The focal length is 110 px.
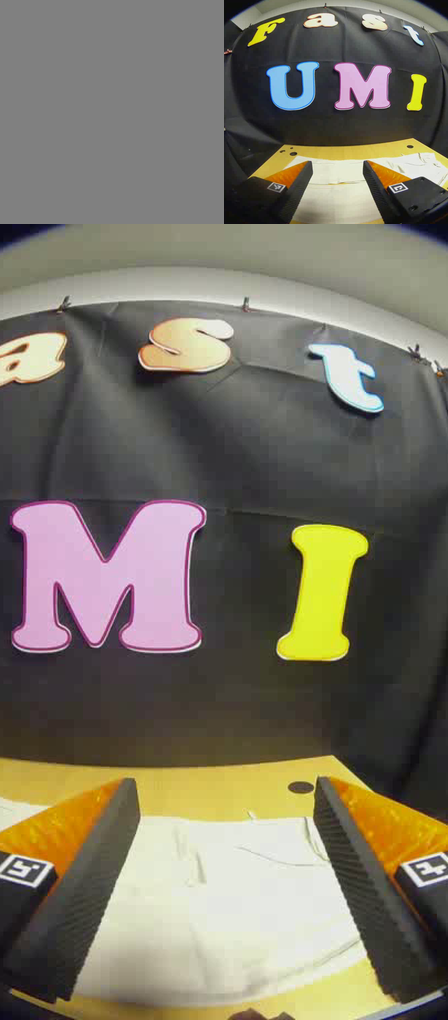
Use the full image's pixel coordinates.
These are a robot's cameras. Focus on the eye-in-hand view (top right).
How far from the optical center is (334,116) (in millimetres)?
661

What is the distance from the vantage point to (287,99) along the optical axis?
0.601 meters

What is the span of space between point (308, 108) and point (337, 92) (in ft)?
0.674

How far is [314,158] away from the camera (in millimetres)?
621

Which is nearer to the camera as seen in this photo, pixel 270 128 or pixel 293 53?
pixel 293 53

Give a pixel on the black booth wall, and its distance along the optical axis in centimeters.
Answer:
(338, 119), 66.8 centimeters

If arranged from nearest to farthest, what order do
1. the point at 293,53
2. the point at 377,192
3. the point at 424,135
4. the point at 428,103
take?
the point at 377,192 < the point at 293,53 < the point at 428,103 < the point at 424,135

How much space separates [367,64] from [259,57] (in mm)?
735

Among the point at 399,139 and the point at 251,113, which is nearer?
the point at 251,113

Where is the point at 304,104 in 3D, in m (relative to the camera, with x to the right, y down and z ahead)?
(-0.190, -0.050, 0.619)

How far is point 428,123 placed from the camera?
673mm

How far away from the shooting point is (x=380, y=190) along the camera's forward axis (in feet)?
0.221

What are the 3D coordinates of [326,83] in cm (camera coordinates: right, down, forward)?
(-5.2, -18.4, 59.6)

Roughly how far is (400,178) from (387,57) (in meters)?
0.725

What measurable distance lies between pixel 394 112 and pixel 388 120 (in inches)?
2.67

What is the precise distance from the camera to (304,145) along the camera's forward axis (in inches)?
30.69

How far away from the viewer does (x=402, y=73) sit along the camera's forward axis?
1.884 feet

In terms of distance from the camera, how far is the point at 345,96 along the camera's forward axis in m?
0.613

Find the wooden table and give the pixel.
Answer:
[345, 150]
